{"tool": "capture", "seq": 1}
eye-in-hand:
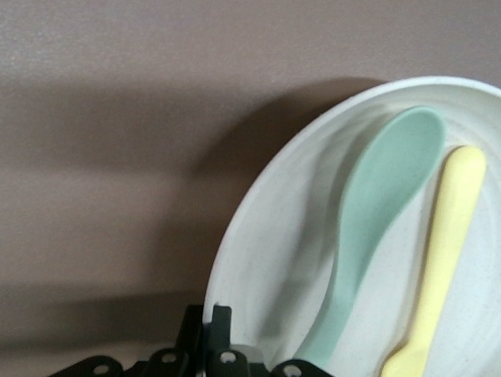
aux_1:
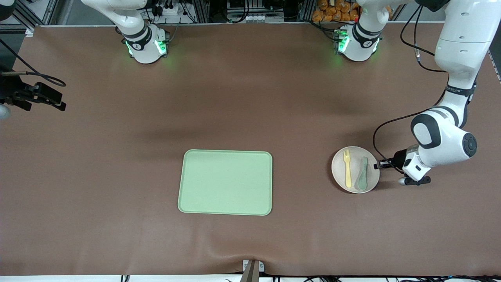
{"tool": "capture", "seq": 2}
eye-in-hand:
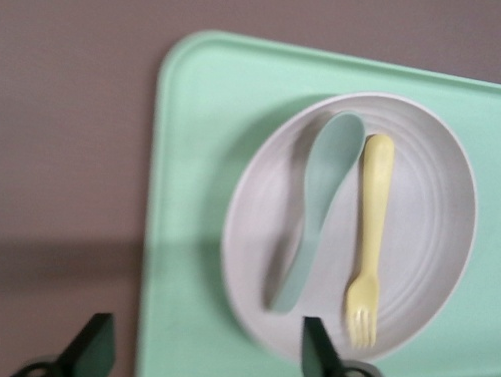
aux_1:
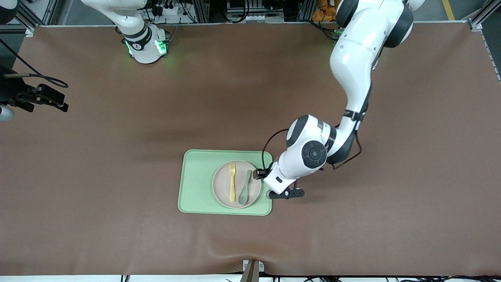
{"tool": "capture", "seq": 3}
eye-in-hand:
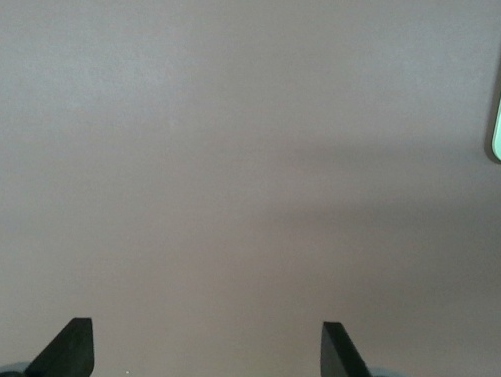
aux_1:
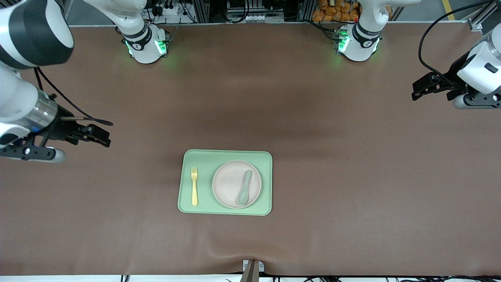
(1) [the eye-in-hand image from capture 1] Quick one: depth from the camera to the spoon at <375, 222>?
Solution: Approximately 7 in.
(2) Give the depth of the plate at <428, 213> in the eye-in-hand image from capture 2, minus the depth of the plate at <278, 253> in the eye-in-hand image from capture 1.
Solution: 5 in.
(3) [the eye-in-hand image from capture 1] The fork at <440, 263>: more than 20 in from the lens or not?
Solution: No.
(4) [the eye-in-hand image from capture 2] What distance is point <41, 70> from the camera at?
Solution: Approximately 8 in.
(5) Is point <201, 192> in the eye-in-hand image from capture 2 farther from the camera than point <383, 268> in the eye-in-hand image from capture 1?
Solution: Yes.
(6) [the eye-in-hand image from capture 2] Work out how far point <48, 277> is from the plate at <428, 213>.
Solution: Approximately 11 in.
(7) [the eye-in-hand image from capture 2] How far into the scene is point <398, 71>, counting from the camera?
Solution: Approximately 11 in.
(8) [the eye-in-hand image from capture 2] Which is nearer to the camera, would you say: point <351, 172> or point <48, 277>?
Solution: Point <48, 277>.
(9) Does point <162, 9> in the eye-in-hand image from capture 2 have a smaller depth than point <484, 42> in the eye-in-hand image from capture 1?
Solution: No.
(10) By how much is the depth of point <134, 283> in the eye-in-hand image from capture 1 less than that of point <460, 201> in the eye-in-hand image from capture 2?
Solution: 6 in.
